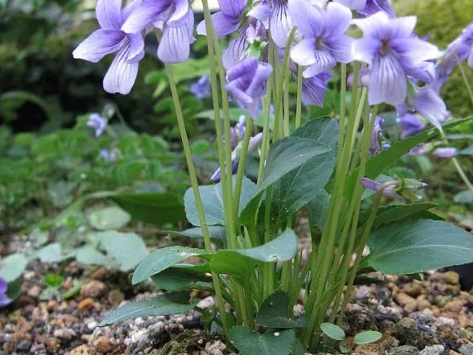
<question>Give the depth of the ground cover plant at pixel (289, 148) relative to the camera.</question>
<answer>12 inches</answer>
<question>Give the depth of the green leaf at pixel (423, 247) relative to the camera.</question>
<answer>12 inches</answer>
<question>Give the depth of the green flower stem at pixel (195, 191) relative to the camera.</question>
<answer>12 inches</answer>
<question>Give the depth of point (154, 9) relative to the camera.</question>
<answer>11 inches</answer>
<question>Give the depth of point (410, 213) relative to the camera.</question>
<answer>13 inches</answer>
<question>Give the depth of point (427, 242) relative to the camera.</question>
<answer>12 inches</answer>
